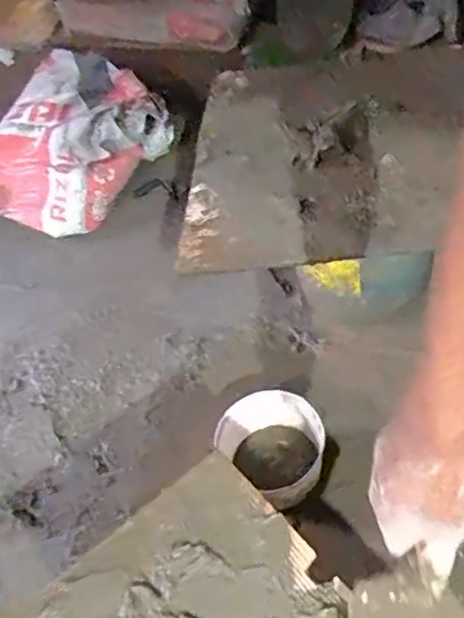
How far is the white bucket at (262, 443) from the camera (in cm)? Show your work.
Endpoints: (235, 402), (316, 484)
True size ≈ 18.1 cm
Size in the image = √((316 - 235)² + (484 - 402)²) = 115 px
Focal length ≈ 610 px
Distance = focal length · true size / size in the image = 610 · 18.1 / 115 = 96.0 cm
